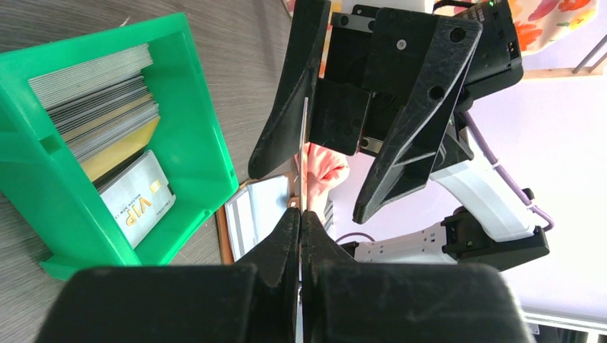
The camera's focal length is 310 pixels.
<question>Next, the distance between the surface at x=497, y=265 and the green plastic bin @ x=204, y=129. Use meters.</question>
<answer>Around 0.426 m.</answer>
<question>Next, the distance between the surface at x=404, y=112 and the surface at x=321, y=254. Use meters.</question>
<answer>Around 0.107 m.</answer>
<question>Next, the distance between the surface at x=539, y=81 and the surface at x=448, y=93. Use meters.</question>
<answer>Around 0.738 m.</answer>
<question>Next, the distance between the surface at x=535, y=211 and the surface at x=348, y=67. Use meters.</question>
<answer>Around 0.367 m.</answer>
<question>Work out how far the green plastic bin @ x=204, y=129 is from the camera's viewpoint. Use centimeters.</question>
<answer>Around 23.4 cm.</answer>
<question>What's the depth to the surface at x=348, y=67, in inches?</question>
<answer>Around 8.4 in.</answer>
